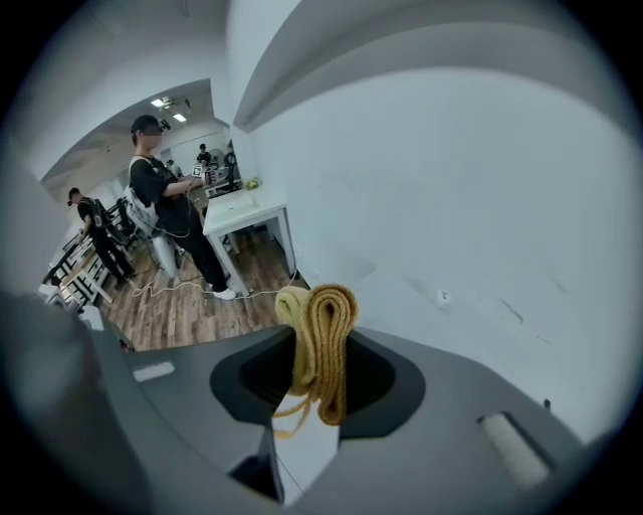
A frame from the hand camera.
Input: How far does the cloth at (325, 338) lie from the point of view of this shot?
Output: 8.1 centimetres
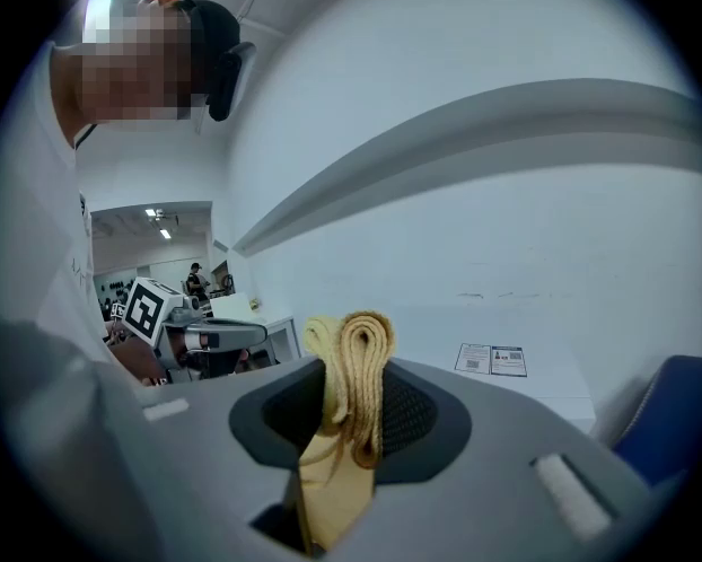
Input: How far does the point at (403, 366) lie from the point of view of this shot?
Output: 8.4 centimetres
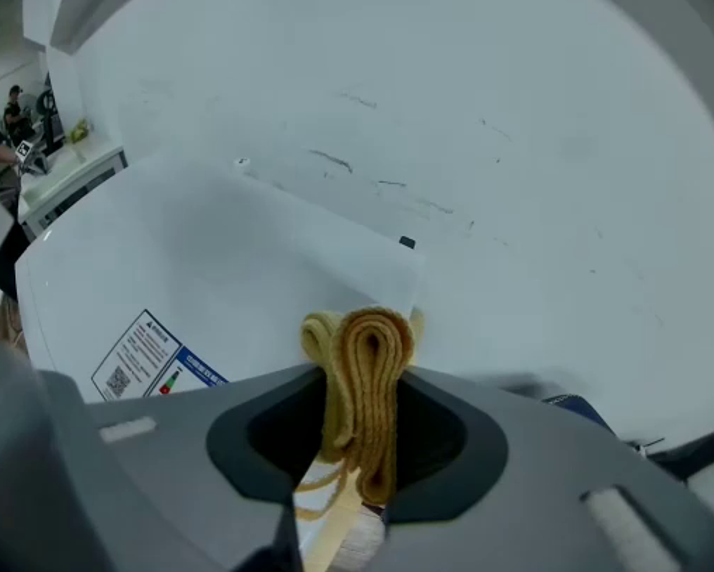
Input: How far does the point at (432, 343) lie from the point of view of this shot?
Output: 55.3 centimetres
